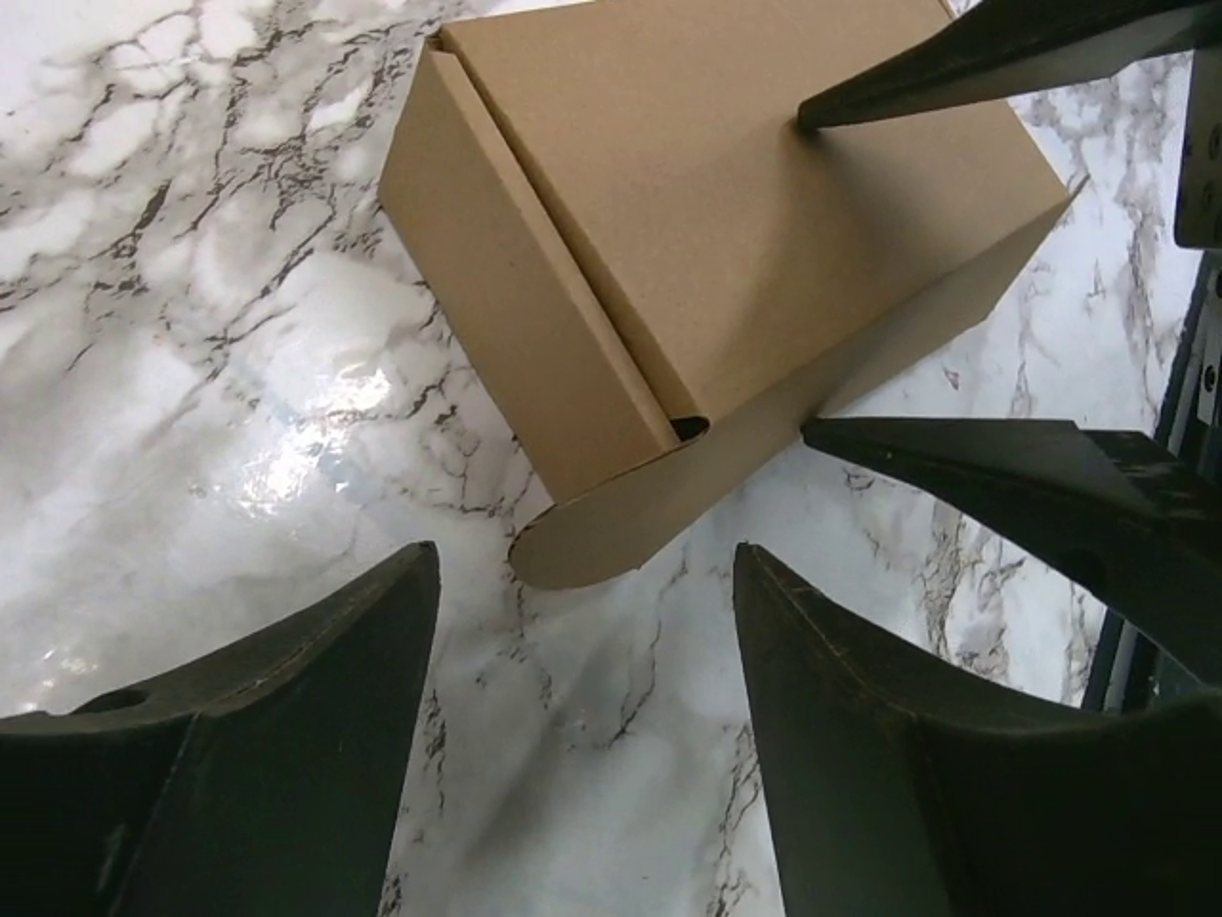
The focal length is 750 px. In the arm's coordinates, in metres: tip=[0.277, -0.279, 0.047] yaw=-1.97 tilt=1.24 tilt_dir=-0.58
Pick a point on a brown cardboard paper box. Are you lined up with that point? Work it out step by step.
Brown cardboard paper box: pixel (669, 277)
Spot straight below the gripper: (572, 566)
Gap right in the picture ≈ 0.003 m
Gap up in the picture ≈ 0.049 m
Picture right, in the arm's axes = (cos(yaw), sin(yaw)) = (cos(-1.97), sin(-1.97)) = (-0.389, -0.921)
Picture up, in the arm's axes = (-sin(yaw), cos(yaw)) = (0.921, -0.389)
Move = gap right · picture right + gap up · picture up = 0.003 · (-0.389, -0.921) + 0.049 · (0.921, -0.389) = (0.044, -0.022) m
Goal = tip + move = (0.277, -0.279) + (0.044, -0.022) = (0.321, -0.301) m
Length of the move = √(0.044² + (-0.022)²) = 0.049 m
Lined up (within 0.02 m)? 0.049 ≥ 0.02, so no
